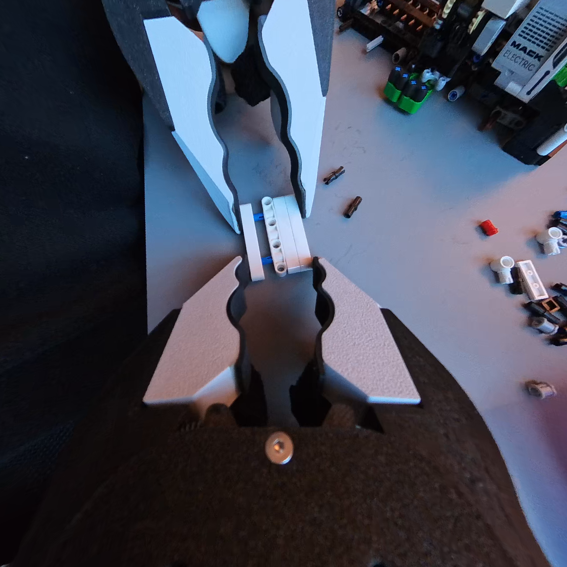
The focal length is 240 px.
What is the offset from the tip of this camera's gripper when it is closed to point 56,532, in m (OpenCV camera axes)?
(-0.039, 0.059, -0.110)

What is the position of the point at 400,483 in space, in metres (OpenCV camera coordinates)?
(0.022, 0.037, 0.045)

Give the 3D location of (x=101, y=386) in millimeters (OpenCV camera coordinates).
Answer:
(-113, 64, 147)

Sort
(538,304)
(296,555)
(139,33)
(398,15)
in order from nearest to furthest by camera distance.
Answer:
1. (296,555)
2. (139,33)
3. (538,304)
4. (398,15)

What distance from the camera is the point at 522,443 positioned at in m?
0.12

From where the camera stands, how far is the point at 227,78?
0.647 feet

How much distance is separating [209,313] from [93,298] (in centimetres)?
10.6

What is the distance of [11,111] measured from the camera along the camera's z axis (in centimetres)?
11.7

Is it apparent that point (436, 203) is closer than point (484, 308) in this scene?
No

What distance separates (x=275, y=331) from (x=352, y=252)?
0.07m

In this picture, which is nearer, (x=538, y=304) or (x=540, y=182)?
(x=538, y=304)

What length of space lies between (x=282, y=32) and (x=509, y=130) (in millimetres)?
179

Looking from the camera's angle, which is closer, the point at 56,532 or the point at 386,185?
the point at 56,532

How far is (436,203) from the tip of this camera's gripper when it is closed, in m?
0.11

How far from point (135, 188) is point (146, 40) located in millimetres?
95

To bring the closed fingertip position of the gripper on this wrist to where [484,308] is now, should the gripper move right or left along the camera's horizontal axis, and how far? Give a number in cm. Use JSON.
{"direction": "right", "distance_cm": 12.1}

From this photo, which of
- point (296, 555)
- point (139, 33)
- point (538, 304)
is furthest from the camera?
point (538, 304)

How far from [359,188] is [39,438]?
9.81 inches

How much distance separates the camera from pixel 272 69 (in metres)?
0.12

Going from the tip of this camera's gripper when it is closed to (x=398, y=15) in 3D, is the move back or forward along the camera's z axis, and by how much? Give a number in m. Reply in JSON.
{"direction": "forward", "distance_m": 0.036}

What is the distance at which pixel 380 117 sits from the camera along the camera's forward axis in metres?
0.18

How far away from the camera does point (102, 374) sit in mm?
147

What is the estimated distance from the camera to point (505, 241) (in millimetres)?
153

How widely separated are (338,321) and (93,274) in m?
0.15

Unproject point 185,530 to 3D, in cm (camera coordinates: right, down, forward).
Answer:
(-1.6, 4.1, 4.0)

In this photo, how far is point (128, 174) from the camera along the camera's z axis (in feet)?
0.57

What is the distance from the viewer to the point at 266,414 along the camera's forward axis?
0.434 ft
